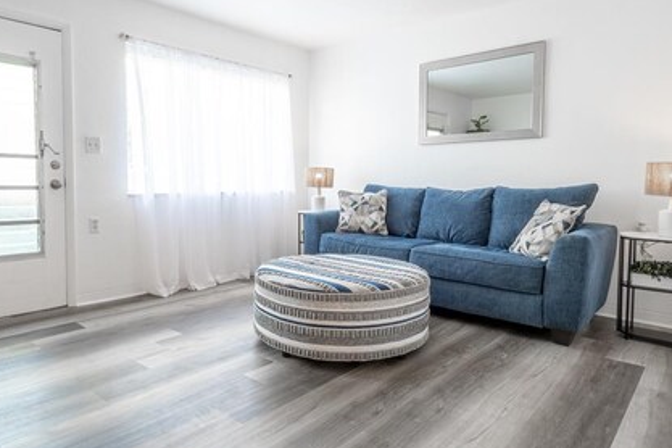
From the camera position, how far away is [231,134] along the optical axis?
4241 mm

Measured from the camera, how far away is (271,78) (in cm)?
464

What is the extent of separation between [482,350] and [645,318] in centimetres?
149

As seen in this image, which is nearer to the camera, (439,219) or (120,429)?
(120,429)

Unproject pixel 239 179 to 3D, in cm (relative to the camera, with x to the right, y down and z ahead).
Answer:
(-95, -43, 436)

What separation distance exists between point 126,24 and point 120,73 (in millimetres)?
393

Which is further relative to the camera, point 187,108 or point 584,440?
point 187,108

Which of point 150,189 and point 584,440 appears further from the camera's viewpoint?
point 150,189

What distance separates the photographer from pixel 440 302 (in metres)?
3.38

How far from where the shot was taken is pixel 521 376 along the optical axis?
2493 millimetres

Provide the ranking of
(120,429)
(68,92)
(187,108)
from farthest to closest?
(187,108) > (68,92) > (120,429)

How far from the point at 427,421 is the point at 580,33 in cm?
310

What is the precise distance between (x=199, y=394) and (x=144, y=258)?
1934 millimetres

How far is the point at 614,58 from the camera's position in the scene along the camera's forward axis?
3534 millimetres

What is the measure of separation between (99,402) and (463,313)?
249cm

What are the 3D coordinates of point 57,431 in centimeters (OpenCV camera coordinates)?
(-107, 79, 169)

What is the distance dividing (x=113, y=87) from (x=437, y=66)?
281 cm

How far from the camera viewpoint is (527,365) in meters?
2.65

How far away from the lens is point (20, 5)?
9.18ft

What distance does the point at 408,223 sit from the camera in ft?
13.4

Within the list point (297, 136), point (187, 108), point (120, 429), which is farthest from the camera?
point (297, 136)

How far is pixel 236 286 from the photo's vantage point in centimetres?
414

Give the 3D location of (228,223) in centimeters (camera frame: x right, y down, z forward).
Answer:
(-104, -1, 431)
